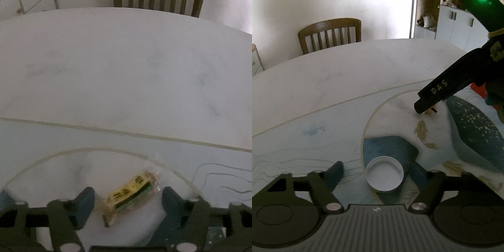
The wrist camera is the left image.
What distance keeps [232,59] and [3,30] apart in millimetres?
478

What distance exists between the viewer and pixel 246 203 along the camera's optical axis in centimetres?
15.1

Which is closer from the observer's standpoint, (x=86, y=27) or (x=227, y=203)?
(x=227, y=203)

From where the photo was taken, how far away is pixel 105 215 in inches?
5.80

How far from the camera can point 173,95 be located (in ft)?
0.732

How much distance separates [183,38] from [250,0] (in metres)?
0.868

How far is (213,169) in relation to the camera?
172 millimetres

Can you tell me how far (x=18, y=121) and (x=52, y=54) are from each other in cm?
12.5

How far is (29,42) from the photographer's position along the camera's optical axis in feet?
1.011

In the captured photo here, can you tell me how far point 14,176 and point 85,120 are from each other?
0.095m

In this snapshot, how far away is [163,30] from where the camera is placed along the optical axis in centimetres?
30.6

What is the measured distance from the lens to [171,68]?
25.0cm

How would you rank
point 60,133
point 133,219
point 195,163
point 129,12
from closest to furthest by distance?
point 133,219, point 195,163, point 60,133, point 129,12

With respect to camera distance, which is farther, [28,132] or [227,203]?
[28,132]

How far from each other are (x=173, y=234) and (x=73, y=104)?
169 millimetres

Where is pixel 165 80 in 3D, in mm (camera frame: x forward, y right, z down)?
(237, 48, -57)

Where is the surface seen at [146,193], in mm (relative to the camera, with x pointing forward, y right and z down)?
(155, 17, 55)

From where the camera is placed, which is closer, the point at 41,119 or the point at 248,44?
the point at 41,119

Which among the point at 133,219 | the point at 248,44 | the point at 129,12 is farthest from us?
the point at 129,12

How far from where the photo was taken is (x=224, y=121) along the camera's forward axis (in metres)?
0.203

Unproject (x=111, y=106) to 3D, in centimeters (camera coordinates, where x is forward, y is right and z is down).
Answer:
(21.6, -1.6, -2.1)

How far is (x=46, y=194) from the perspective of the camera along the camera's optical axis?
0.163m

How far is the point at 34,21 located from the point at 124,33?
0.222 meters
